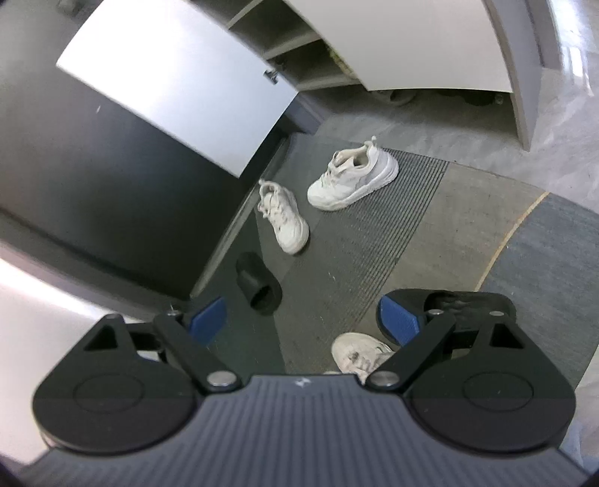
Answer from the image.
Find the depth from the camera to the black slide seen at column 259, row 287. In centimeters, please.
81.7 centimeters.
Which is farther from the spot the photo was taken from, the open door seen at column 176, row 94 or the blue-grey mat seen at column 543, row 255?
The open door lies farther out.
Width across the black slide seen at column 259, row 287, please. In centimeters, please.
Maybe 11.3 centimeters.
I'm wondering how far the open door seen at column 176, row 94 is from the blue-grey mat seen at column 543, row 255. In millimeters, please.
It comes to 1037 millimeters.
